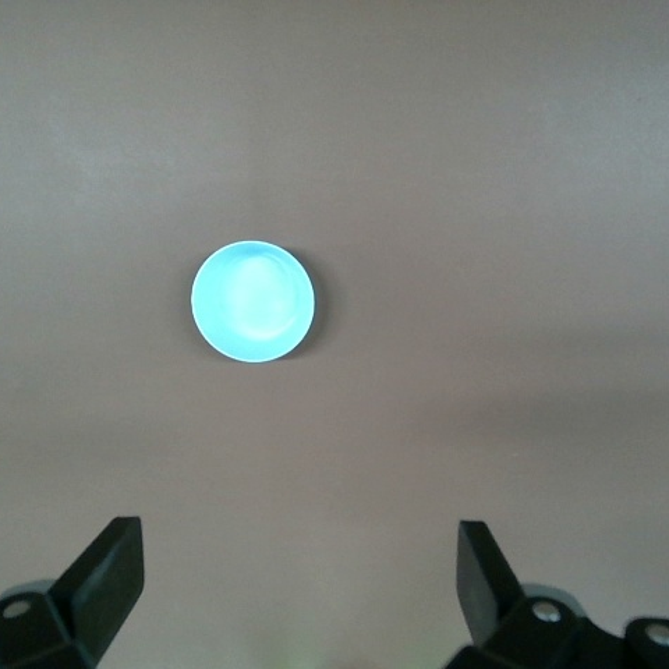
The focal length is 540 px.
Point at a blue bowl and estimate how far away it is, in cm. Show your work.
Location: (251, 289)
Opposite edges: (191, 301), (314, 301)
Size in the image = 314 - 191 = 123 px
True size ~ 12.2 cm
Distance = focal length * true size / size in the image = 540 * 12.2 / 123 = 53.6 cm
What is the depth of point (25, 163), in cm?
54.4
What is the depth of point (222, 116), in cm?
53.3
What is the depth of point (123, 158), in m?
0.542
